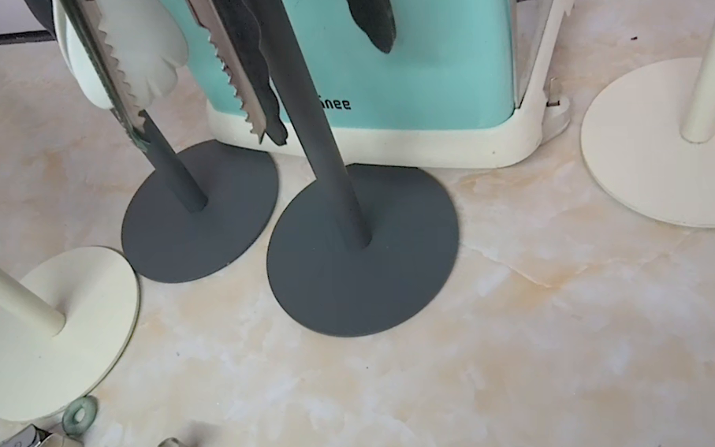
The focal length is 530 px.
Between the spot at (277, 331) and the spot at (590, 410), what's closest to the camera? spot at (590, 410)
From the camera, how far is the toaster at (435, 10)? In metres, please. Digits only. 0.303
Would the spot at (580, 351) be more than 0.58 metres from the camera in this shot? No
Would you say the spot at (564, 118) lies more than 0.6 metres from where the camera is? No
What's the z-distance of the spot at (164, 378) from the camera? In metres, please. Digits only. 0.358
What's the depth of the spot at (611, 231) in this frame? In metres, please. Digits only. 0.337
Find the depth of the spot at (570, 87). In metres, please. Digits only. 0.416
